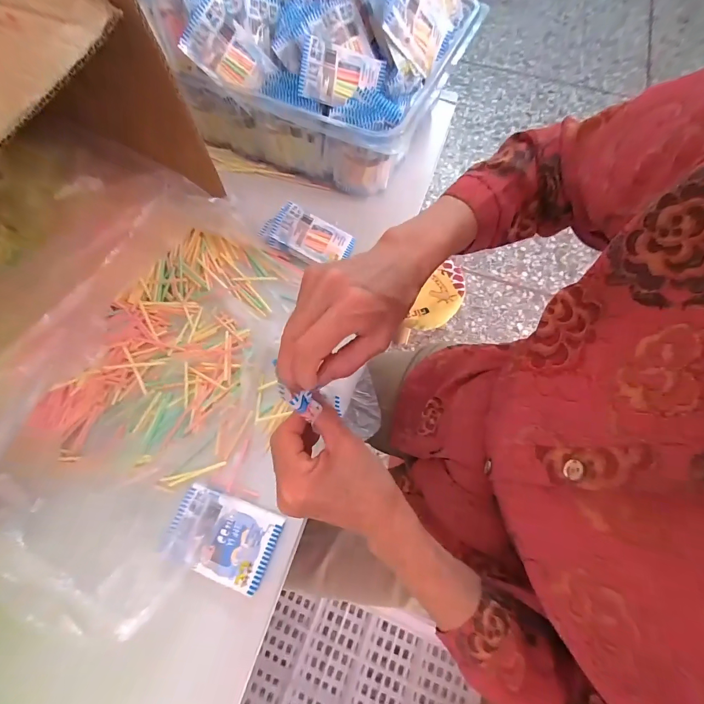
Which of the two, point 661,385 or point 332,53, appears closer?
point 661,385

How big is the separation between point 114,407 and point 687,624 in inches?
19.40

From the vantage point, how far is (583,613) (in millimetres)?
208

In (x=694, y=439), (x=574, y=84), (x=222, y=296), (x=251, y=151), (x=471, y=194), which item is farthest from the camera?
(x=574, y=84)

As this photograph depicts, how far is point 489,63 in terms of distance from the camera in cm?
186.6

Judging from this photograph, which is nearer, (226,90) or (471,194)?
(471,194)

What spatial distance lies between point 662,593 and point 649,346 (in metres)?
0.133

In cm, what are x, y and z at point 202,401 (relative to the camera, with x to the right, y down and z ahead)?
(-17.0, 5.6, 40.1)

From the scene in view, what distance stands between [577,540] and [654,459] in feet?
0.233

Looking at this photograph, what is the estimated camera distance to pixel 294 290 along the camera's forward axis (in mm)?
461

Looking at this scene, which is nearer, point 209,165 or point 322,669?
point 209,165

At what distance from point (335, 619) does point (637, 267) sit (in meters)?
0.685

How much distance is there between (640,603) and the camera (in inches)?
7.47

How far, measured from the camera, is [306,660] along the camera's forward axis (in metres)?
0.594

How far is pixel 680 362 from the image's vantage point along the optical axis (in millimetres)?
194

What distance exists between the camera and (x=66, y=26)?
261 millimetres

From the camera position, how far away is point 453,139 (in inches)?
63.33

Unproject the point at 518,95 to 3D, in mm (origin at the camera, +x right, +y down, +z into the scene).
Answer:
(812, -1246, 1714)

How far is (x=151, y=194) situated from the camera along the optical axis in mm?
424

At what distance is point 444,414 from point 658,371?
0.792 ft

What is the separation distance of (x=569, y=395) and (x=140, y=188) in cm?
49.5

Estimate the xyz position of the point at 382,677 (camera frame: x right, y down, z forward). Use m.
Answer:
(0.051, 0.539, 0.584)

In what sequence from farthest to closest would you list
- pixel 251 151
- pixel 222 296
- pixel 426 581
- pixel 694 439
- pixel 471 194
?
pixel 251 151, pixel 222 296, pixel 471 194, pixel 426 581, pixel 694 439
